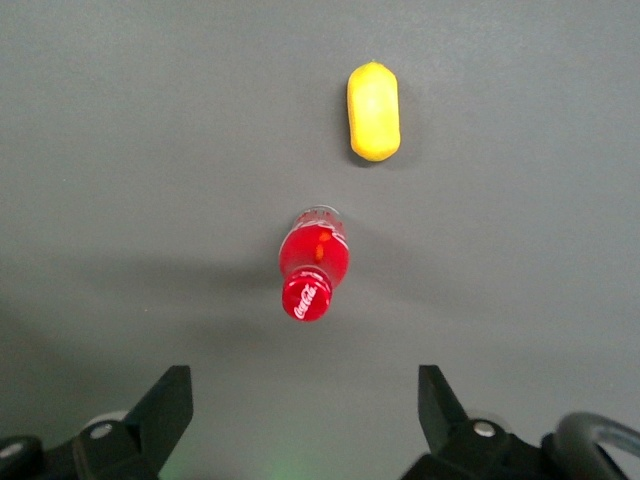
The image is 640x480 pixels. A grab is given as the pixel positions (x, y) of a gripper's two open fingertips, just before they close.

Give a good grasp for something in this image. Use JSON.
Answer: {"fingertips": [[269, 264], [350, 274]]}

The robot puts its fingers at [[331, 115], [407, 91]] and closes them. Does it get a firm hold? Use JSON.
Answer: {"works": true}

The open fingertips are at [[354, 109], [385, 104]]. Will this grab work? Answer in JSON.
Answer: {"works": false, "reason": "too_narrow"}

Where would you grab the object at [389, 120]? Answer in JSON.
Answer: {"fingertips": [[336, 117], [405, 111]]}

